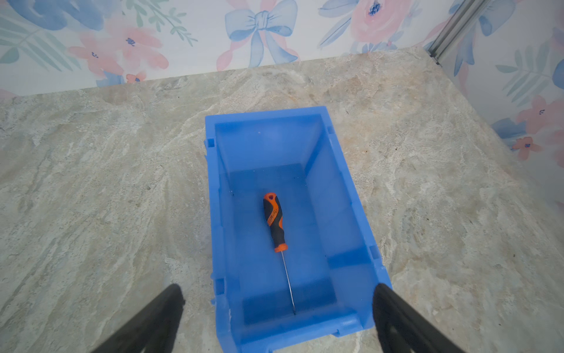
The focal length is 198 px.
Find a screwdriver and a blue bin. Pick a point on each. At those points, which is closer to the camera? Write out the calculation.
Screwdriver: at (275, 221), depth ~ 28.4 cm
Blue bin: at (335, 189), depth ~ 23.5 cm
Depths: 23.5 < 28.4
Closer to the camera: blue bin
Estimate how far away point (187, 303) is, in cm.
25.0
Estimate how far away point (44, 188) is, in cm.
29.1
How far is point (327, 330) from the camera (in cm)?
20.6
